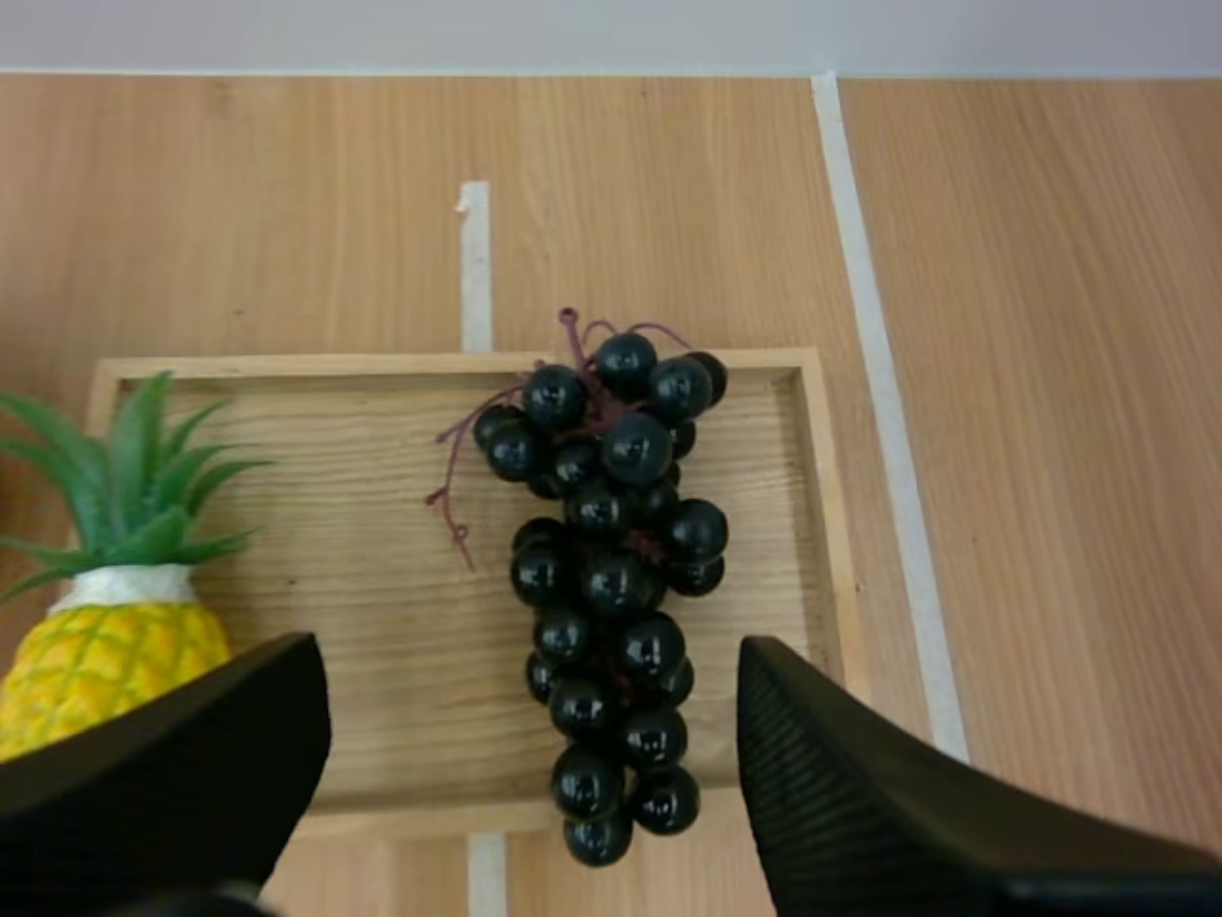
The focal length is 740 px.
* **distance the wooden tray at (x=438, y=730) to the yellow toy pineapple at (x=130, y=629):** 4 in.
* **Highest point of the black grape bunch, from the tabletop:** 3 in.
